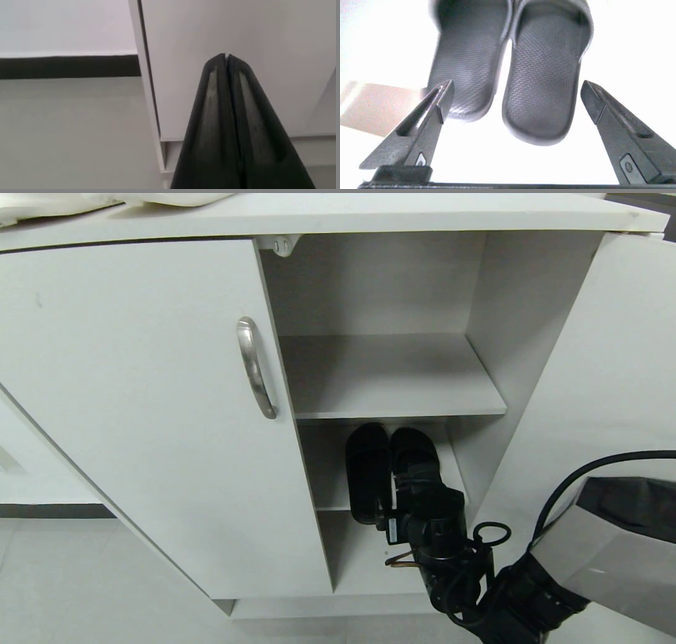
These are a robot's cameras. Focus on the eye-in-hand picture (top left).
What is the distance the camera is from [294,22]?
0.29m

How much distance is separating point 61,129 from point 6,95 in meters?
0.15

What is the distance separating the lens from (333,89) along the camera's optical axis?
501 millimetres

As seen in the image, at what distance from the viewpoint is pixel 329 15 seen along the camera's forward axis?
0.29 m

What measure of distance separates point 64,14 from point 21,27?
9.1cm

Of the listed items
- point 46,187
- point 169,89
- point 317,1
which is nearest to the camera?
point 317,1

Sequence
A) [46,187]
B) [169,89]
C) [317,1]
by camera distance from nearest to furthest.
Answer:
[317,1], [169,89], [46,187]

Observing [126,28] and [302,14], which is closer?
[302,14]

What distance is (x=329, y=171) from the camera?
0.56 m

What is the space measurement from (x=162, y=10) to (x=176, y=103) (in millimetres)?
144

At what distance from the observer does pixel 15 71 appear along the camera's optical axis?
0.67 m

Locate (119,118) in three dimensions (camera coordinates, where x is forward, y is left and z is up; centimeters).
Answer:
(63.8, 9.5, -4.6)

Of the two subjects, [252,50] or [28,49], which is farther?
[28,49]

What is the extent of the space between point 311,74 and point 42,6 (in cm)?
46.1

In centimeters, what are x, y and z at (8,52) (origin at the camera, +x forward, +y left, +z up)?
(64.7, 31.0, 8.5)

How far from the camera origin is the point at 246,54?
329 mm

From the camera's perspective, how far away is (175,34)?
30.8cm

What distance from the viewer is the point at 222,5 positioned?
0.920 ft

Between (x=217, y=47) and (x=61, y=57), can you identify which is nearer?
(x=217, y=47)

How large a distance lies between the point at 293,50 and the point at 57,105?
494 mm

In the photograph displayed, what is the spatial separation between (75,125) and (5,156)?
0.13 meters

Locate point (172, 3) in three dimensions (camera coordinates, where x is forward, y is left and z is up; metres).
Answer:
(0.279, -0.003, 0.082)

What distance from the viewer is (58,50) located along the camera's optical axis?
641 mm
